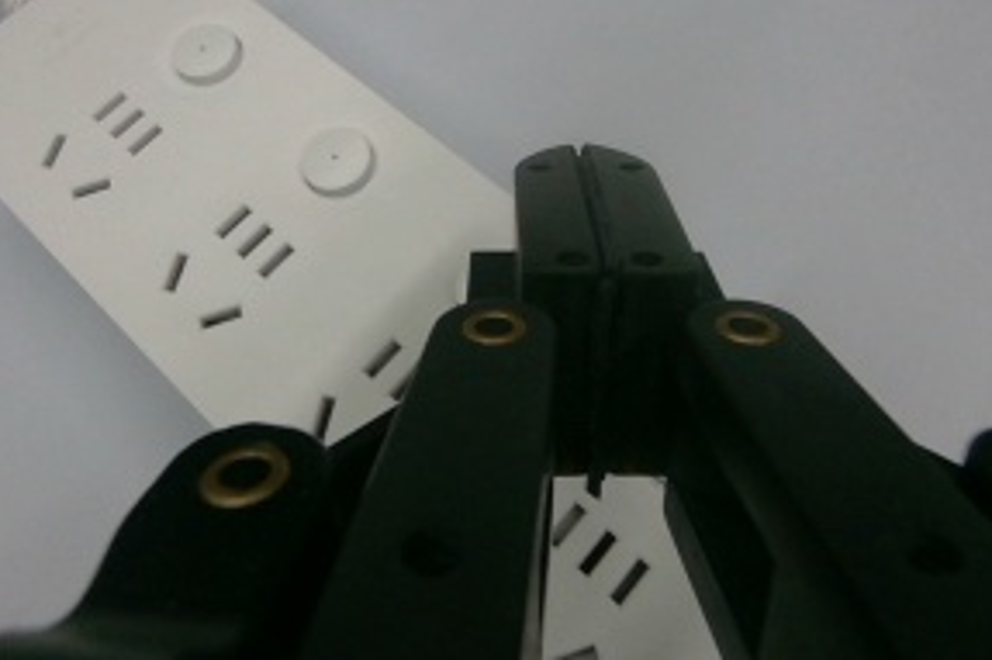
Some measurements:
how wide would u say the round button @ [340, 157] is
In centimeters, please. Roughly 1.4 cm
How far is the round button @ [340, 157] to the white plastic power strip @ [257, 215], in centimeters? Roughly 2.0 cm
